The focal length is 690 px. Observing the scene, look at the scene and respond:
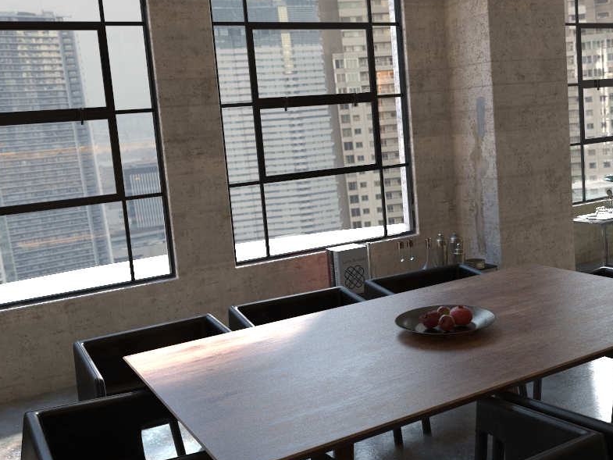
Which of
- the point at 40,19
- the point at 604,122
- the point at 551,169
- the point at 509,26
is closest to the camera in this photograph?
the point at 40,19

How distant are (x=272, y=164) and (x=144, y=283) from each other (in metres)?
1.37

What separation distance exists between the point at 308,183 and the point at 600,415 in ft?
9.69

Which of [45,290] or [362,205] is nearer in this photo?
[45,290]

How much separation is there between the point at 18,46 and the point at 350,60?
258cm

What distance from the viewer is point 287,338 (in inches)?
121

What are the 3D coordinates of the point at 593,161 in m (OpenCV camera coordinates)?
(3.12, -0.74, 7.34)

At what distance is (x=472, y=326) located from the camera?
2974mm

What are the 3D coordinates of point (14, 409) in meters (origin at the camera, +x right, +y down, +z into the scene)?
(-1.90, 1.17, 4.67)

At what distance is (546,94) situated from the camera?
6068 mm

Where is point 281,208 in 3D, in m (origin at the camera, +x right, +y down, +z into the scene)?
(-0.20, -0.18, 5.70)

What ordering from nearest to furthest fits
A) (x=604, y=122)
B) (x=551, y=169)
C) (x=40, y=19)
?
1. (x=40, y=19)
2. (x=551, y=169)
3. (x=604, y=122)

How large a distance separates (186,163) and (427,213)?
230cm

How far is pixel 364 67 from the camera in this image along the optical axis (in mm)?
5932

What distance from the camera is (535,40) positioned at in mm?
5954

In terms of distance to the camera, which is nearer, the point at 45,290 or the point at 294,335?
the point at 294,335

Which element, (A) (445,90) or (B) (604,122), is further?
(B) (604,122)

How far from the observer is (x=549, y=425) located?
6.95 feet

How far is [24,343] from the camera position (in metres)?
4.84

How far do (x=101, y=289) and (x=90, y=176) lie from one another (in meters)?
0.82

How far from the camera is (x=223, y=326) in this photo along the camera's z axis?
11.5ft

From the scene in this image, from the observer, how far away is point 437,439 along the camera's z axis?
3.64m

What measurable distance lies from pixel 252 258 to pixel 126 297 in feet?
3.40
